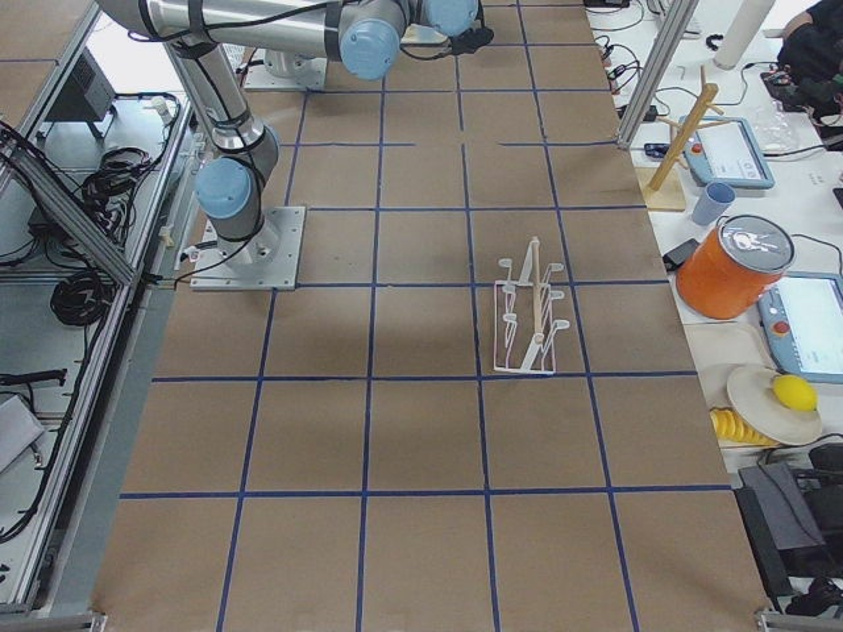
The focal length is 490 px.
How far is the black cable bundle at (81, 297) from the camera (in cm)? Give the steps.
Physical size ≈ 21.9 cm
Edge pixels: (68, 322), (94, 272)
Apparent size = √((94 − 68)² + (322 − 272)²) = 56 px
Distance from the camera = focal length × physical size ÷ apparent size = 490 × 21.9 ÷ 56 = 191.6 cm
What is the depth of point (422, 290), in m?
1.176
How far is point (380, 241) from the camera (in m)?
1.246
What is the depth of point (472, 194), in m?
1.321
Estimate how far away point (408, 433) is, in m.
1.002
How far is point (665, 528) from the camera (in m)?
0.908
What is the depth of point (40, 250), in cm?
203.2
